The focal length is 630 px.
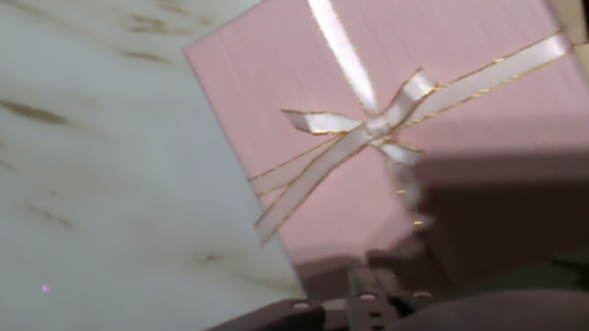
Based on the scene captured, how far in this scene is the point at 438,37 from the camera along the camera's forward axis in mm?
256

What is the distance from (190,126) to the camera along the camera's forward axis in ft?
1.20

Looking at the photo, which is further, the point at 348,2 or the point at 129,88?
the point at 129,88

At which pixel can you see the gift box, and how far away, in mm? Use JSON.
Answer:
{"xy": [398, 124], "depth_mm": 267}

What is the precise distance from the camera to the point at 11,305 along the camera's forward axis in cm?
39.4

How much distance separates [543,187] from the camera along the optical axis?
0.845 feet

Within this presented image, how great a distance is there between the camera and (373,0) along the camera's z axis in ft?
0.86

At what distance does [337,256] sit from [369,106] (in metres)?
0.07

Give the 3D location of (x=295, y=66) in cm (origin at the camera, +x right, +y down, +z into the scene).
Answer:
(0.0, -4.4, 27.8)

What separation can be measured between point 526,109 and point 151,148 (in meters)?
0.21

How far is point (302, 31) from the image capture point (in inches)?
10.78

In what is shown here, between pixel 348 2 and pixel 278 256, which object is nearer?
pixel 348 2

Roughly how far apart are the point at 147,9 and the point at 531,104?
0.719 feet

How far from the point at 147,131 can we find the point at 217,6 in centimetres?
8.4

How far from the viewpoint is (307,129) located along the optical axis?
0.28 metres

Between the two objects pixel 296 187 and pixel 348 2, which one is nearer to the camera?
pixel 348 2

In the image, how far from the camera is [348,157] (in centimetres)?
27.7

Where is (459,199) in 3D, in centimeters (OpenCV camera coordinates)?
(6.9, 1.4, 26.8)
